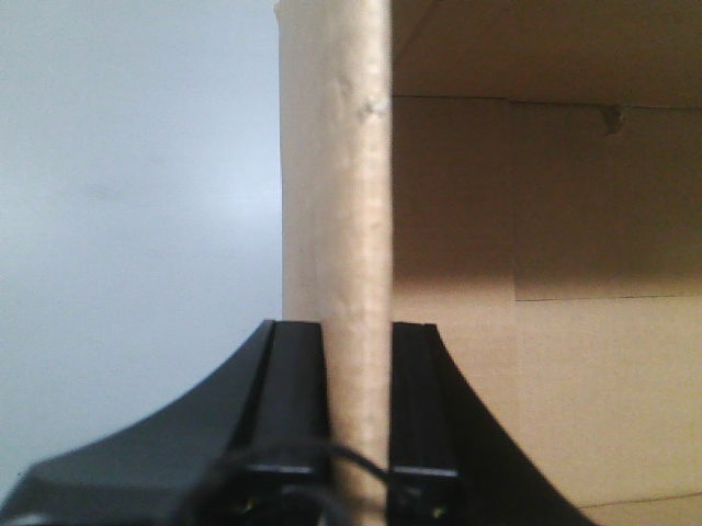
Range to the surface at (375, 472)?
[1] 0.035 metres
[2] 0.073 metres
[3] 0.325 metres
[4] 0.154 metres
2
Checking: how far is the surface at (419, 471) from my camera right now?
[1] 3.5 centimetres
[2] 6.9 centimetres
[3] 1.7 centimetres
2
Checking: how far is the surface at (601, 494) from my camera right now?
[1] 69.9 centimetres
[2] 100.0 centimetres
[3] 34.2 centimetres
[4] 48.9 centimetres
3
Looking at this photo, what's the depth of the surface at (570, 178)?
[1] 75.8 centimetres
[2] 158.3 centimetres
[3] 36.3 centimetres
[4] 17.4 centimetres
3
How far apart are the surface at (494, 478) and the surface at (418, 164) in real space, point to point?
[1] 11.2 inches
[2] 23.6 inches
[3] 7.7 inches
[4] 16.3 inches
1
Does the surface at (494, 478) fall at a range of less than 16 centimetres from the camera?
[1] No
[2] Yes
2
